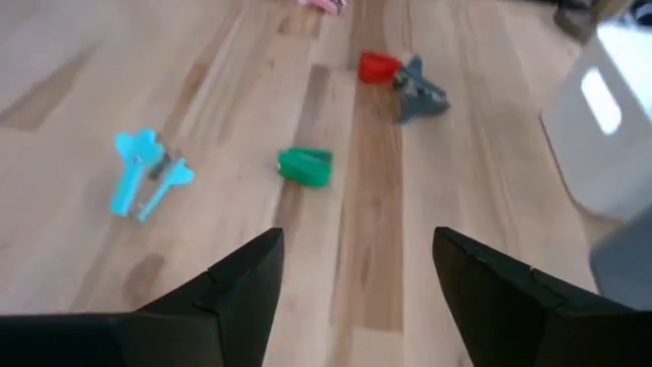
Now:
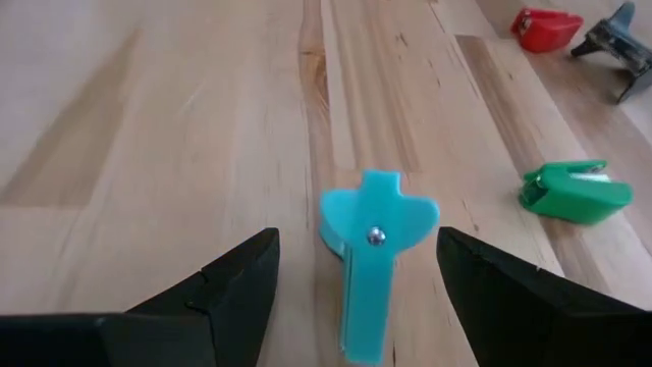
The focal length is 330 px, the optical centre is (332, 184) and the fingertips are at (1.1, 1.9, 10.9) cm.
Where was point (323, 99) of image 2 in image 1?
[191, 96]
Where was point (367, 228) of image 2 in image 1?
[134, 155]
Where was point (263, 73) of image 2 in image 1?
[163, 76]
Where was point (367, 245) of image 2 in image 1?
[132, 162]
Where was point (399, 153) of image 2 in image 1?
[220, 133]
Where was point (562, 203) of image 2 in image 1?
[290, 171]
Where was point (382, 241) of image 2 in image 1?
[139, 161]
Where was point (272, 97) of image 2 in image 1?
[161, 91]
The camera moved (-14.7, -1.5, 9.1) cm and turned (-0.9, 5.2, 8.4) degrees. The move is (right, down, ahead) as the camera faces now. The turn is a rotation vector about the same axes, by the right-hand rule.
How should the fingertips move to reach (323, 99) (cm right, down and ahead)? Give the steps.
In image 1: (191, 96)
Lens distortion: small
With the camera's turn undone = (191, 96) rotated by (0.9, -5.2, -8.4) degrees = (141, 111)
Shift in x = 141 − 323 = -182 px
Pixels from centre = 141 − 332 = -191 px
Depth = (focal length × move right − pixels from centre × move ahead) ÷ shift = (330 × (-14.7) − (-191) × 9.1) ÷ (-182) = (-4851 − (-1738.1)) ÷ (-182) = -3112.9 ÷ (-182) = 17.1 cm
Right of the camera = (x − centre x) × depth ÷ focal length = (323 − 332) × 17.1 ÷ 330 = -0.5 cm
Down from the camera = (y − centre y) × depth ÷ focal length = (99 − 184) × 17.1 ÷ 330 = -4.4 cm
Offset = (right, down, depth) − fingertips = (-0.5, -4.4, 17.1) − (1.1, 1.9, 10.9) = (-1.6, -6.3, 6.2) cm
If I closed now, would that point be between the fingertips? no
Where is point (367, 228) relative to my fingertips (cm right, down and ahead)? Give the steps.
In image 1: (134, 155)
Lens distortion: small
With the camera's turn undone = (134, 155) rotated by (0.9, -5.2, -8.4) degrees = (88, 181)
Shift in x = 88 − 367 = -279 px
Pixels from centre = 88 − 332 = -244 px
Depth = (focal length × move right − pixels from centre × move ahead) ÷ shift = (330 × (-14.7) − (-244) × 9.1) ÷ (-279) = (-4851 − (-2220.4)) ÷ (-279) = -2630.6 ÷ (-279) = 9.4 cm
Right of the camera = (x − centre x) × depth ÷ focal length = (367 − 332) × 9.4 ÷ 330 = 1.0 cm
Down from the camera = (y − centre y) × depth ÷ focal length = (228 − 184) × 9.4 ÷ 330 = 1.3 cm
Offset = (right, down, depth) − fingertips = (1.0, 1.3, 9.4) − (1.1, 1.9, 10.9) = (-0.1, -0.6, -1.5) cm
If I closed now, would that point be between the fingertips? maybe
